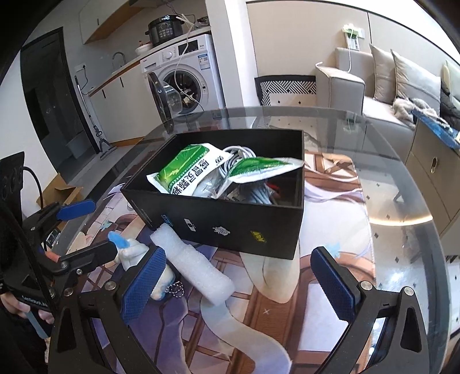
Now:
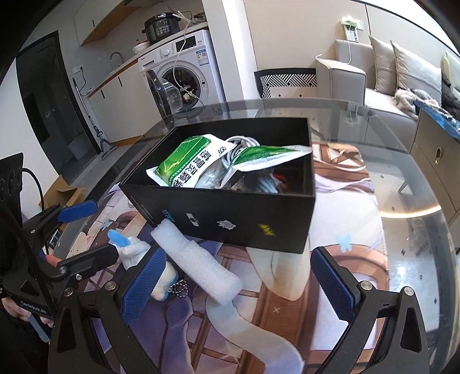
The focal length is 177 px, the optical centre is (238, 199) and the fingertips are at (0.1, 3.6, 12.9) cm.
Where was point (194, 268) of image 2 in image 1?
[191, 270]
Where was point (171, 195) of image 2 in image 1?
[171, 202]
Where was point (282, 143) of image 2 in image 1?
[277, 154]
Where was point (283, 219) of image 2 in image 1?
[274, 228]
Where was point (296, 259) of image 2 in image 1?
[287, 265]
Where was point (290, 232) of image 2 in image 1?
[280, 239]
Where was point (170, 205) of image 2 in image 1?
[169, 210]
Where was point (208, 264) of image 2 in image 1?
[204, 267]
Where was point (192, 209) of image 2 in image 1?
[189, 216]
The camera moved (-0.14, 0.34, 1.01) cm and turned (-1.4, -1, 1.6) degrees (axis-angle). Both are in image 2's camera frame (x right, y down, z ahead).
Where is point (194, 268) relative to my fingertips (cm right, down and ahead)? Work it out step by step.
Same point in image 1: (191, 270)
Lens distortion: small
With the camera's turn undone = (191, 270) rotated by (1.4, 1, -1.6) degrees = (197, 266)
Shift in x = 197 − 194 = 3 px, too small to triangulate
Depth ≈ 12.0 cm
Right of the camera ≈ -3.2 cm
Down from the camera ≈ 5.0 cm
From the fingertips = (right, down, depth) − fingertips = (-3.2, 5.0, 12.0) − (0.1, 3.6, 12.9) = (-3.3, 1.4, -0.9) cm
Is that point where the fingertips would close? maybe
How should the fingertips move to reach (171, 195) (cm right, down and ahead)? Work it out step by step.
Same point in image 1: (171, 202)
Lens distortion: small
With the camera's turn undone = (171, 202) rotated by (1.4, 1, -1.6) degrees = (175, 199)
Shift in x = 175 − 171 = 4 px, too small to triangulate
Depth ≈ 13.1 cm
Right of the camera ≈ -5.2 cm
Down from the camera ≈ -0.3 cm
From the fingertips = (right, down, depth) − fingertips = (-5.2, -0.3, 13.1) − (0.1, 3.6, 12.9) = (-5.3, -3.9, 0.2) cm
Is that point where the fingertips would close? no
